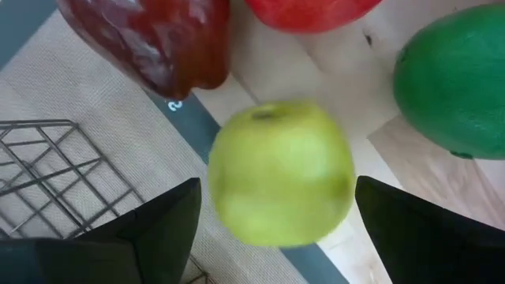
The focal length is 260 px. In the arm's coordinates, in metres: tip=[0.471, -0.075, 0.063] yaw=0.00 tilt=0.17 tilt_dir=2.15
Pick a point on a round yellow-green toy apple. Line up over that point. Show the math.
Round yellow-green toy apple: at (281, 173)
Where the gripper would land: (278, 188)
Offset right in the picture ≈ 0.001 m
Offset up in the picture ≈ 0.007 m
Picture right, in the arm's axes = (cos(yaw), sin(yaw)) = (cos(0.00), sin(0.00)) = (1.000, 0.000)
Picture up, in the arm's axes = (-sin(yaw), cos(yaw)) = (0.000, 1.000)
Move = offset right × picture right + offset up × picture up = 0.001 × (1.000, 0.000) + 0.007 × (0.000, 1.000) = (0.001, 0.007) m
New position = tip + move = (0.471, -0.075) + (0.001, 0.007) = (0.472, -0.068) m
Distance to move = √(0.001² + 0.007²) = 0.007 m
Lined up before moving (within 0.02 m)? 0.007 < 0.02, so yes
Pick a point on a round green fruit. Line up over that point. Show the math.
Round green fruit: at (457, 79)
Where the gripper would land: (278, 188)
Offset right in the picture ≈ 0.075 m
Offset up in the picture ≈ 0.045 m
Picture right, in the arm's axes = (cos(yaw), sin(yaw)) = (cos(0.00), sin(0.00)) = (1.000, 0.000)
Picture up, in the arm's axes = (-sin(yaw), cos(yaw)) = (0.000, 1.000)
Move = offset right × picture right + offset up × picture up = 0.075 × (1.000, 0.000) + 0.045 × (0.000, 1.000) = (0.075, 0.045) m
New position = tip + move = (0.471, -0.075) + (0.075, 0.045) = (0.546, -0.030) m
Distance to move = √(0.075² + 0.045²) = 0.087 m
Lined up before moving (within 0.02 m)? 0.087 ≥ 0.02, so no
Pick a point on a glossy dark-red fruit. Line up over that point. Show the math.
Glossy dark-red fruit: at (158, 39)
Where the gripper would land: (278, 188)
Offset right in the picture ≈ -0.050 m
Offset up in the picture ≈ 0.062 m
Picture right, in the arm's axes = (cos(yaw), sin(yaw)) = (cos(0.00), sin(0.00)) = (1.000, 0.000)
Picture up, in the arm's axes = (-sin(yaw), cos(yaw)) = (0.000, 1.000)
Move = offset right × picture right + offset up × picture up = -0.050 × (1.000, 0.000) + 0.062 × (0.000, 1.000) = (-0.050, 0.062) m
New position = tip + move = (0.471, -0.075) + (-0.050, 0.062) = (0.421, -0.013) m
Distance to move = √((-0.050)² + 0.062²) = 0.080 m
Lined up before moving (within 0.02 m)? 0.080 ≥ 0.02, so no
